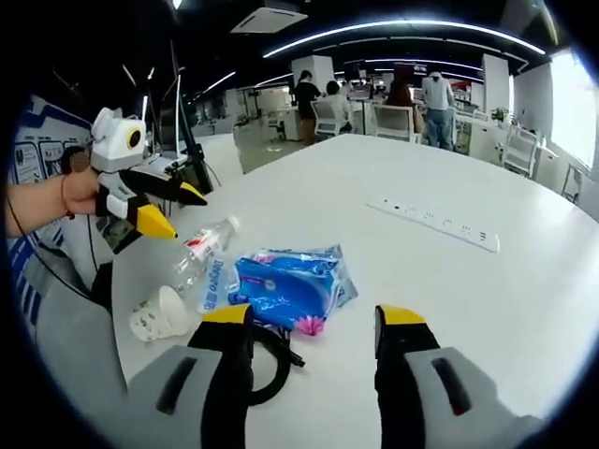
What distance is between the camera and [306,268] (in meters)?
0.246

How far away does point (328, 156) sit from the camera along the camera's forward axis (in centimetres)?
70.0

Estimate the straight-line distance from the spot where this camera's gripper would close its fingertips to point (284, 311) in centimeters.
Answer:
10.3

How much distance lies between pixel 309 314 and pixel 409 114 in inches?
79.39

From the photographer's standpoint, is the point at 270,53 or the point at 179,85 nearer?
the point at 179,85

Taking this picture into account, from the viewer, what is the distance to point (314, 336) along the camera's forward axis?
0.606ft

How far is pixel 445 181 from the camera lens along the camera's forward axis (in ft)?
1.508

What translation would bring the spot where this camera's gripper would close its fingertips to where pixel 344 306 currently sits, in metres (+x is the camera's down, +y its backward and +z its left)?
(0.054, -0.099, -0.033)

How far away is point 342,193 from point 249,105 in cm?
525.8

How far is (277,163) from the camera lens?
71.1 cm

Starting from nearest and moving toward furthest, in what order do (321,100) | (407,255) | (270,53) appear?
(407,255) < (321,100) < (270,53)

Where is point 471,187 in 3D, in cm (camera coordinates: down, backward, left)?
(-8.9, -41.6, -46.0)

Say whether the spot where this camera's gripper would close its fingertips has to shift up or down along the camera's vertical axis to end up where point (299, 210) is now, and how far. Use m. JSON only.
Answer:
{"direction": "up", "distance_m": 0.074}

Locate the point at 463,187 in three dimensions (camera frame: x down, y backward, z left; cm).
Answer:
(-8.7, -41.9, -42.7)

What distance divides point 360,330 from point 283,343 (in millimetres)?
89

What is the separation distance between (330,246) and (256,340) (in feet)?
0.567

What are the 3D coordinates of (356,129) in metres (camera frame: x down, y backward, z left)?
(-1.615, -3.254, -0.849)

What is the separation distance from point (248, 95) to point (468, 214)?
5552 millimetres

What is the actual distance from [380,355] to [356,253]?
23.7cm

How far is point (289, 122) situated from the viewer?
12.901 feet

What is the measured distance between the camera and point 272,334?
195mm

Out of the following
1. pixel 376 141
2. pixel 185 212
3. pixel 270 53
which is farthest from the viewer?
pixel 270 53

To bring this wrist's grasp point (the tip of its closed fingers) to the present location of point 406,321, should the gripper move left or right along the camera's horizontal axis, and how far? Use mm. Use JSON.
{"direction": "right", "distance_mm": 33}

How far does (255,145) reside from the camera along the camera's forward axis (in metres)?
4.212

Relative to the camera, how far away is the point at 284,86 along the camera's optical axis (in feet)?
14.705

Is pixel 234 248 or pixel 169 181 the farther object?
pixel 234 248
